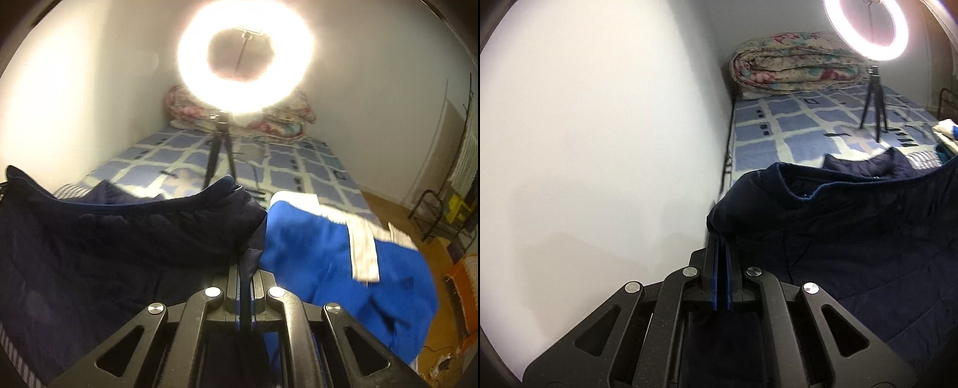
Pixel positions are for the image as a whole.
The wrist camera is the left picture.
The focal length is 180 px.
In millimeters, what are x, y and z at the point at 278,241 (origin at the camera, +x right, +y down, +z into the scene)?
(39, 36, 181)

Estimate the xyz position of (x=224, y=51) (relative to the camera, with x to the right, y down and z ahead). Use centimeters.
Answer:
(-3.0, -30.4, 26.6)

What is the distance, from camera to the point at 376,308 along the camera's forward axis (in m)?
0.147

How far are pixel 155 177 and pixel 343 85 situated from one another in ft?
4.756

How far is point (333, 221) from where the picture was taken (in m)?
0.253

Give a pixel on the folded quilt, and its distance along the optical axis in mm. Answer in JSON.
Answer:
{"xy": [286, 119], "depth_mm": 808}

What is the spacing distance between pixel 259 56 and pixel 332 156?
87.6 cm

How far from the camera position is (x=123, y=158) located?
55.1 cm

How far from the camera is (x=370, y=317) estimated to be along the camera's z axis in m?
0.140

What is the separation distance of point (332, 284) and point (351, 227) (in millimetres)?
117

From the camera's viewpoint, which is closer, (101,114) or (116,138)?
(101,114)

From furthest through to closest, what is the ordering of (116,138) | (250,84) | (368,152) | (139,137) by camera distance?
(368,152), (139,137), (116,138), (250,84)

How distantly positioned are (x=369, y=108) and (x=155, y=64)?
1523 millimetres

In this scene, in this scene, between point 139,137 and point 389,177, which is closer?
point 139,137

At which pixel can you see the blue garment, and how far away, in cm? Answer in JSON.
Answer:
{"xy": [328, 254], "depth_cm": 20.6}

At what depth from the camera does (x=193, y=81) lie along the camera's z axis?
0.292 meters

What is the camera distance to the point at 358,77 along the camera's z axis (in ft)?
3.107

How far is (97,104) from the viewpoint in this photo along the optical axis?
385 millimetres

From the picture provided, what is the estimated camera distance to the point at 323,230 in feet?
0.768
